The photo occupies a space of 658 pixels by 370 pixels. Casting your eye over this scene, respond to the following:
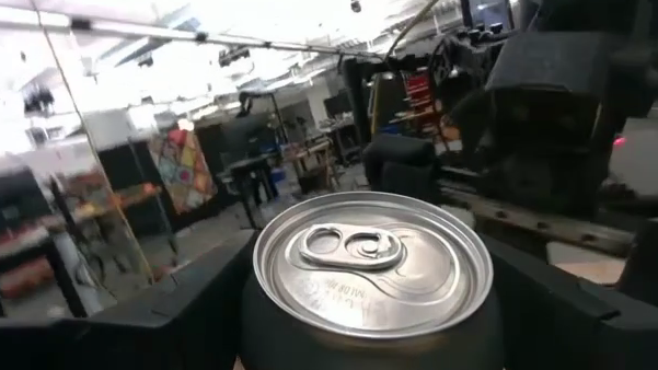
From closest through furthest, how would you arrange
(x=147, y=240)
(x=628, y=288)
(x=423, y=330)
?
(x=423, y=330) → (x=628, y=288) → (x=147, y=240)

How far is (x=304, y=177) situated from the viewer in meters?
4.597

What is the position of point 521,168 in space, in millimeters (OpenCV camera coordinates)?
(100, -9, 183)

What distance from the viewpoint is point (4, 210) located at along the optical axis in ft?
8.393

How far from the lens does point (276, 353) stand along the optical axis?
2.50 inches

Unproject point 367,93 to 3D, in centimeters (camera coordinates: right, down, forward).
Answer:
(11.8, -28.1, 109.1)

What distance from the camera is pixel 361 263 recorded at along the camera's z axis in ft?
0.240

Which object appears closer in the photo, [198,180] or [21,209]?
[21,209]

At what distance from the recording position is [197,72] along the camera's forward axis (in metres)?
5.203

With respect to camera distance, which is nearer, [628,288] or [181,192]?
[628,288]

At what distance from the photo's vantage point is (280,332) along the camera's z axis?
6.4cm

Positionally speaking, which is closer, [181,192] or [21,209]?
[21,209]

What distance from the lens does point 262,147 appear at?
14.260ft

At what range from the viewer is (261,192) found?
470.2 cm

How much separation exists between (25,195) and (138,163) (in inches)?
103.03

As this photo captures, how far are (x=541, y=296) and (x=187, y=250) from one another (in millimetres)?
4982

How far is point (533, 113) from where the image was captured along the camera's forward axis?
0.164m

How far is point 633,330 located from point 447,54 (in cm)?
47.2

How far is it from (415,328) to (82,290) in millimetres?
3664

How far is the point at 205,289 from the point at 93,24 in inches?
140.55

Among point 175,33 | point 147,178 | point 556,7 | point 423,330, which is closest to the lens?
point 423,330

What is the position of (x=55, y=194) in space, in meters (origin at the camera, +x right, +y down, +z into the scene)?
(-2.139, 0.073, 2.751)

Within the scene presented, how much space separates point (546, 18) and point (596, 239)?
0.389 feet
